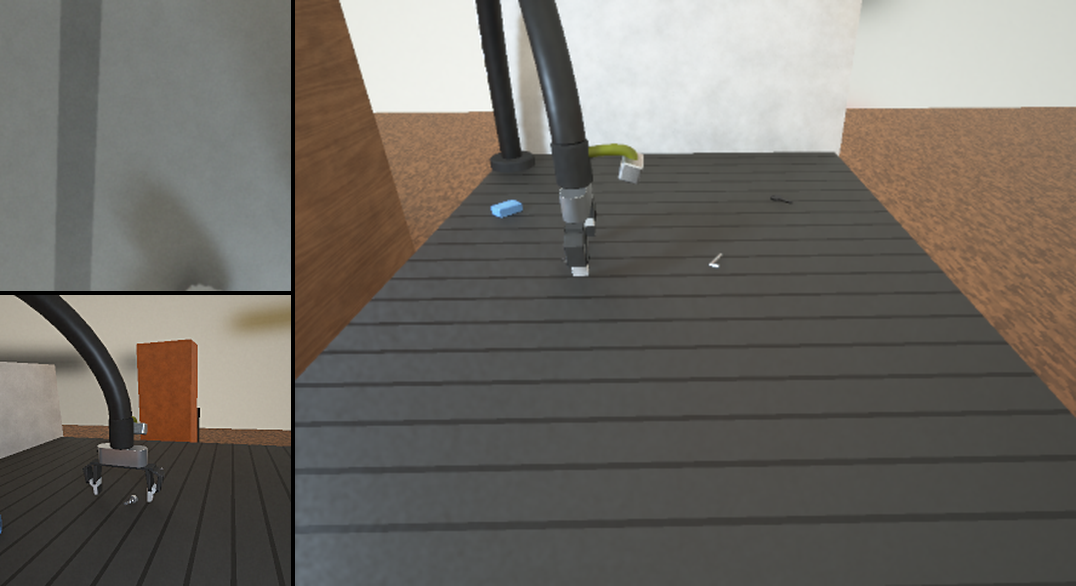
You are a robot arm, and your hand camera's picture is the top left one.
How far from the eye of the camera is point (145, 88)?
123mm

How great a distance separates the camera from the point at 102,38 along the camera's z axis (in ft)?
0.39

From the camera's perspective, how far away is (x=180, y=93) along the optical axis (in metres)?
0.12

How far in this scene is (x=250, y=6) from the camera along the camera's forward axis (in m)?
0.12

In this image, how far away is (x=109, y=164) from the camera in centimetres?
12.7
